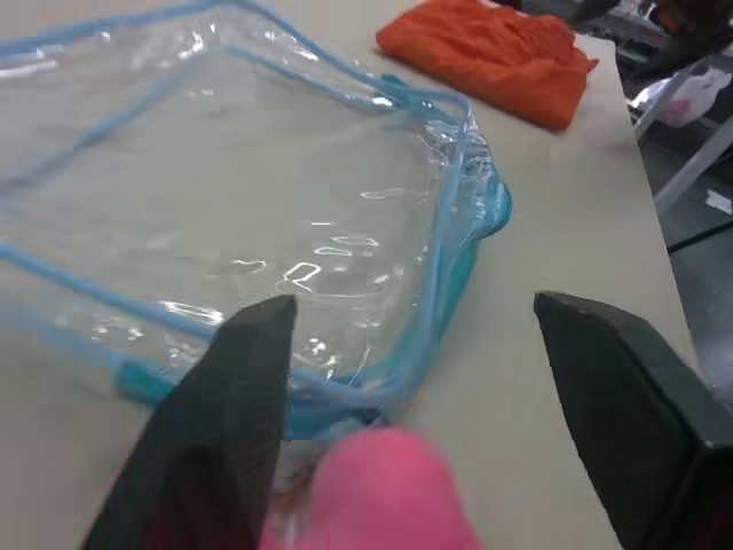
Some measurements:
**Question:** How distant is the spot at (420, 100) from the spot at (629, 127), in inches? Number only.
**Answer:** 8.7

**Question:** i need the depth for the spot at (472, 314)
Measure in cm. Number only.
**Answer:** 19.0

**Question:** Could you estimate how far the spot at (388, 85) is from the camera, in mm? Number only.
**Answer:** 318

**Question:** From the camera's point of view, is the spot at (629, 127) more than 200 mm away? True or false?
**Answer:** True.

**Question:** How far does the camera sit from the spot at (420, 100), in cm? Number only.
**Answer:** 32.2

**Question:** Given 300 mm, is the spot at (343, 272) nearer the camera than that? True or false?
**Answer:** True.

